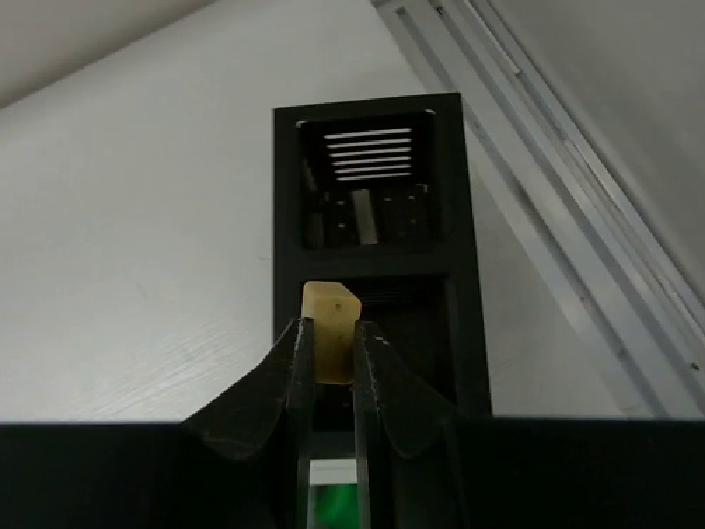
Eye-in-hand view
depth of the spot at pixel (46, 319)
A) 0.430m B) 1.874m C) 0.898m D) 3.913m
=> A
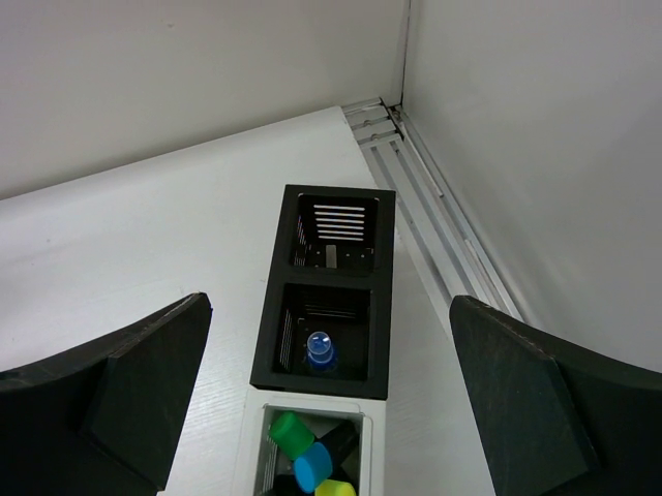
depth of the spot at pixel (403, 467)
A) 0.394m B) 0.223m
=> A
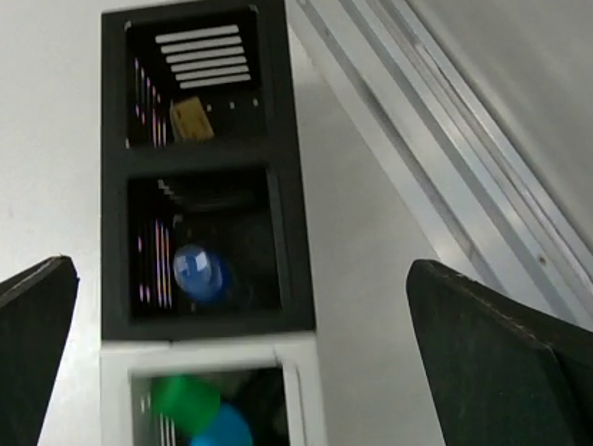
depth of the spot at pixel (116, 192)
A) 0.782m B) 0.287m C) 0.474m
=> B
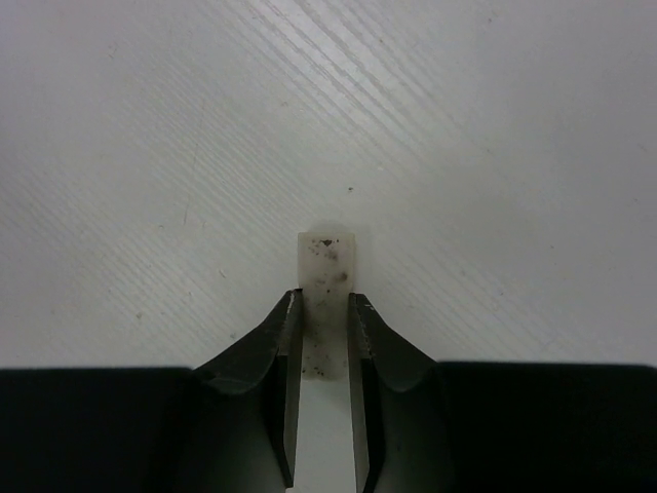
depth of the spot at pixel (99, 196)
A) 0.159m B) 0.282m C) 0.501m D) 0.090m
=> A
